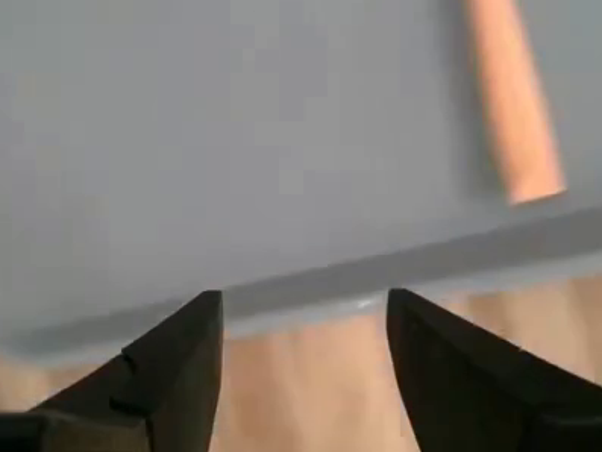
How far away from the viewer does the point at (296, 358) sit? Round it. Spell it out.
twenty-seven centimetres
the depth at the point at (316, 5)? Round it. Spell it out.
twenty-three centimetres
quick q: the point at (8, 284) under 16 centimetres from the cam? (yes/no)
no
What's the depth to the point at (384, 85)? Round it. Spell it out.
twenty-three centimetres
